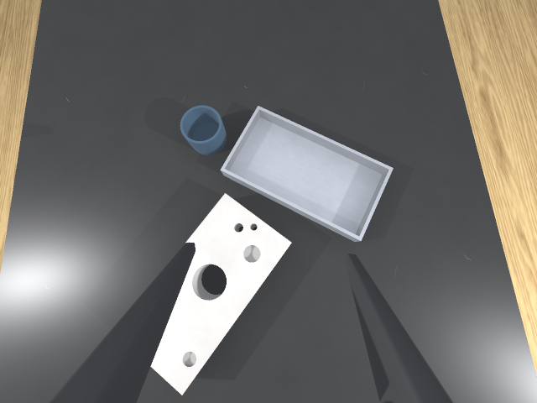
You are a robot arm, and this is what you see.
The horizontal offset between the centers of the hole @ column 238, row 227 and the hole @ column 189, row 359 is 16.7 centimetres.
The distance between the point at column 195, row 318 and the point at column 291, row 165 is 24.9 centimetres.
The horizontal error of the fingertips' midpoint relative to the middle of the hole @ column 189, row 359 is 16.0 centimetres.
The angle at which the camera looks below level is 78°.
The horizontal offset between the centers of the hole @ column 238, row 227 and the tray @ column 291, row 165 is 12.7 centimetres.
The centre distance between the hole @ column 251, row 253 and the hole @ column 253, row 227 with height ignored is 3.5 centimetres.
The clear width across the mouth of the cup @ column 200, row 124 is 5.3 centimetres.
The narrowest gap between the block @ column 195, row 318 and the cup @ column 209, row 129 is 7.8 centimetres.
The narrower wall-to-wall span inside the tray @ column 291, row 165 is 10.8 centimetres.
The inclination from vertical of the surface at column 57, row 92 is 90°.
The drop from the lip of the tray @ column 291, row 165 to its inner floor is 2.2 centimetres.
